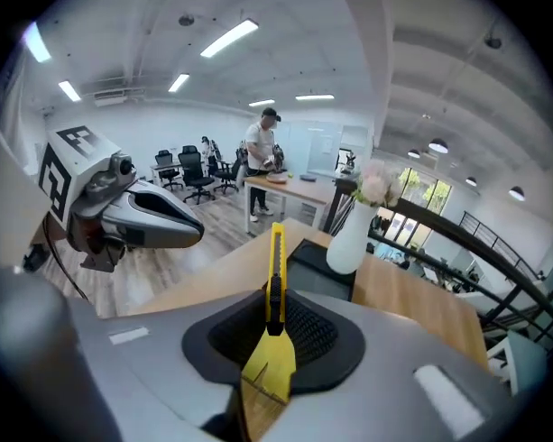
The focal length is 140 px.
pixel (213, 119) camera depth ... 179.9in.
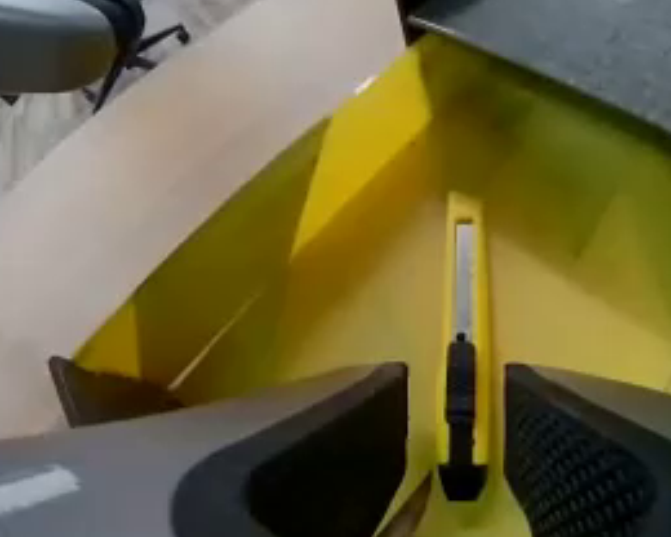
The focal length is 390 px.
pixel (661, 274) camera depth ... 4.8in.
